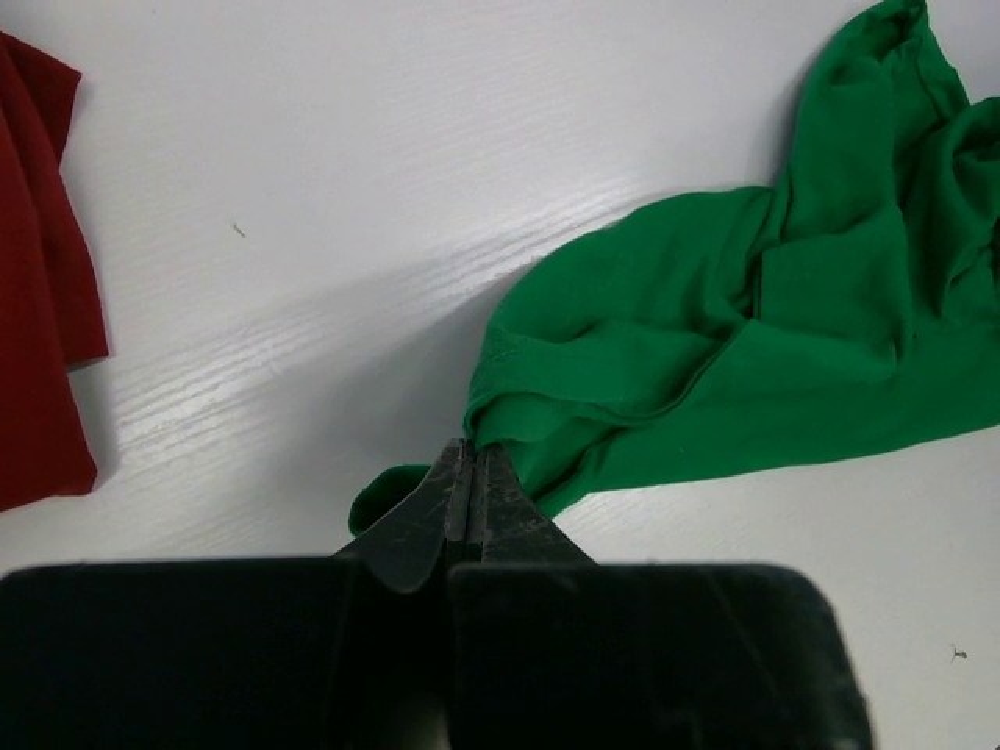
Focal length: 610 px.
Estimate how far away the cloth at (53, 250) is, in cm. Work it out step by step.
Physical span ≈ 15.8 cm
Edge pixels: (53, 60), (53, 494)
Apparent span = 494 - 60 = 434 px
Depth = focal length * physical span / apparent span = 610 * 15.8 / 434 = 22.2 cm
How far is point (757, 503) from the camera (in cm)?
33.2
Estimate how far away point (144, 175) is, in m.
0.242
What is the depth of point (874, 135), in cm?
31.9
